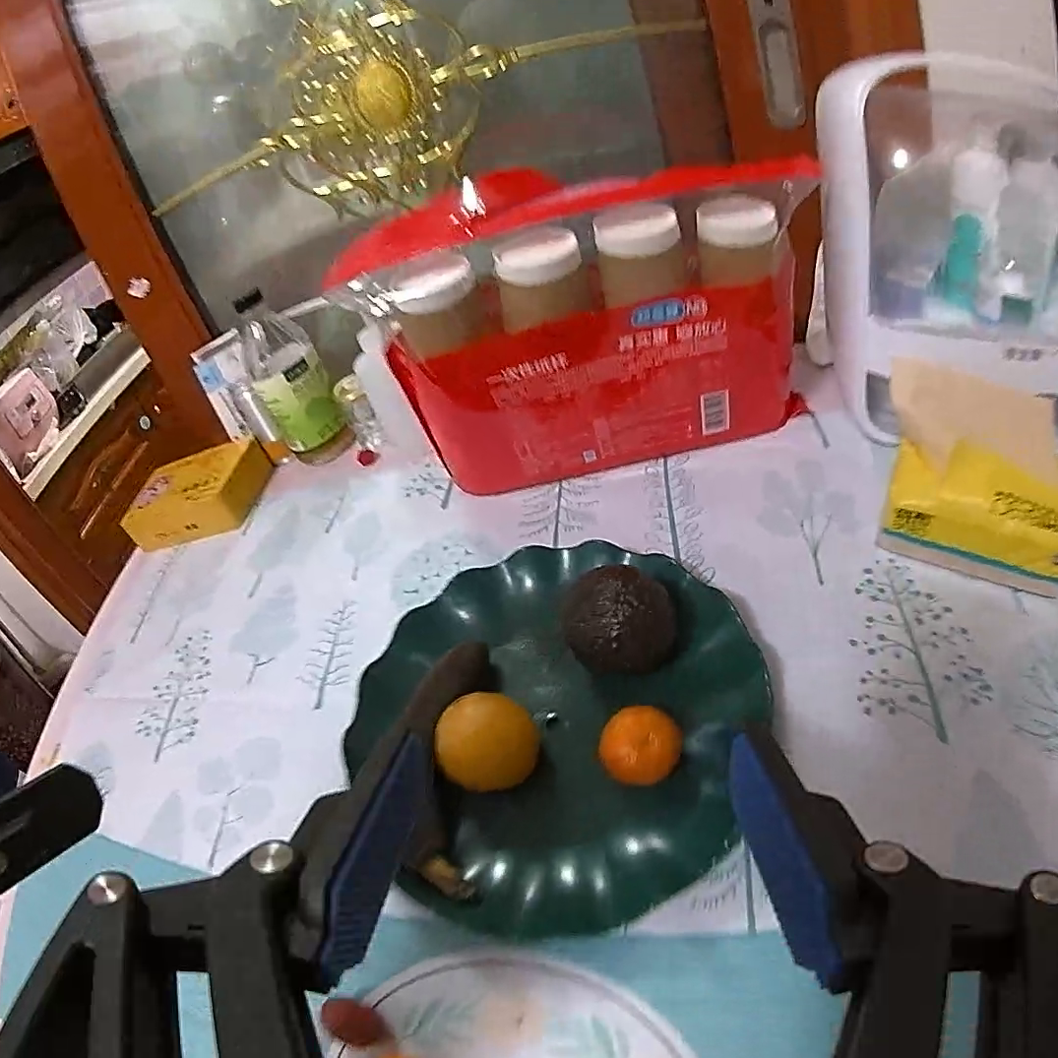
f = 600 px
<question>Thinking about their actual sizes, which is smaller, the avocado or the small orange near (642, 739)?</question>
<answer>small orange</answer>
<question>Judging by the image, which way, down or up, should the plate near (565, 855) go to reach the avocado?</question>
<answer>up</answer>
